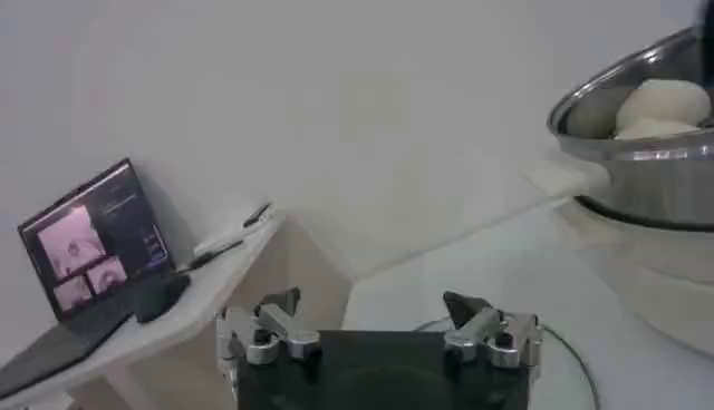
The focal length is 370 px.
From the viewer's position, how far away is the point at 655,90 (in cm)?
38.5

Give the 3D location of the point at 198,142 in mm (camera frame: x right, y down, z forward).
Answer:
(-318, -135, 729)

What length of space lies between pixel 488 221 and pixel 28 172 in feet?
3.259

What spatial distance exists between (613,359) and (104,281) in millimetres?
930

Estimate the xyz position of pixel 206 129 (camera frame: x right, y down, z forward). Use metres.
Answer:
(-0.296, -0.157, 0.718)

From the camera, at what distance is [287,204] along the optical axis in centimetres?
74.6

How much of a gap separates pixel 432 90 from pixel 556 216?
0.333m

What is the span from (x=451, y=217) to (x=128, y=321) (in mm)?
590

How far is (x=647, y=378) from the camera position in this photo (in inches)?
13.08

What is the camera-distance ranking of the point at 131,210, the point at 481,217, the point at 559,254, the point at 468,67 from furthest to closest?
the point at 131,210 → the point at 481,217 → the point at 468,67 → the point at 559,254

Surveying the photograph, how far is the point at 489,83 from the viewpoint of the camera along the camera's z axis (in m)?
0.613

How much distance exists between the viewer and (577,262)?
50.2 cm

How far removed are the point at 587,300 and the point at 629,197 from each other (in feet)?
0.676

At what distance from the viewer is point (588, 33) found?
0.566m

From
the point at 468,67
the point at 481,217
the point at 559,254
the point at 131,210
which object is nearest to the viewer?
the point at 559,254

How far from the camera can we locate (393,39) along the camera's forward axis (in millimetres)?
612

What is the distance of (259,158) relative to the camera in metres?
0.722

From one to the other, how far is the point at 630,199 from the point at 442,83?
0.405m

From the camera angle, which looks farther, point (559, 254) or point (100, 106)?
point (100, 106)

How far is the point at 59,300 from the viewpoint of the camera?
84.7cm

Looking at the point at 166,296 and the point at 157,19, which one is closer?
the point at 166,296

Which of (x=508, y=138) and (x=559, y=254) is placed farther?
(x=508, y=138)

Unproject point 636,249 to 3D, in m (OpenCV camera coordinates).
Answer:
(0.236, 0.033, 0.310)
